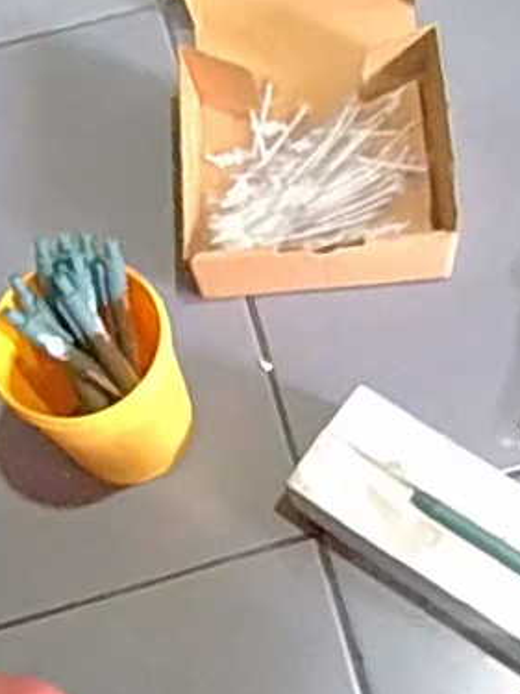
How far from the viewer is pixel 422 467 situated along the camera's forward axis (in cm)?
57.6

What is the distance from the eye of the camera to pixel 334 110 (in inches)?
28.32

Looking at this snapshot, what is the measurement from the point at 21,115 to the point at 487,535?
1.388 feet

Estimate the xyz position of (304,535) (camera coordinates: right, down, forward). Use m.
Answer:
(0.025, 0.108, 0.606)

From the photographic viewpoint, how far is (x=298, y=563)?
60.4 cm

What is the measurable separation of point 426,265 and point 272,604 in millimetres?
222

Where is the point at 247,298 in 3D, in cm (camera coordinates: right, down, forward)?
(-0.7, -2.9, 66.9)

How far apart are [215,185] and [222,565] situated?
9.74 inches

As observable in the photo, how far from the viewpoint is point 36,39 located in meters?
0.781

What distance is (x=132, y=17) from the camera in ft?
2.525

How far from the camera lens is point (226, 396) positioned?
644mm

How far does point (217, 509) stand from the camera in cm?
62.5

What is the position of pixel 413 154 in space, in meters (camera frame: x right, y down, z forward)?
(0.099, -0.123, 0.695)

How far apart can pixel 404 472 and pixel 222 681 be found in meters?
0.158

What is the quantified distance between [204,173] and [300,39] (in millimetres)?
123

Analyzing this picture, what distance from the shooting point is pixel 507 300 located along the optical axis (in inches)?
25.79

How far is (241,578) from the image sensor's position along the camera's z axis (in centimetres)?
60.9
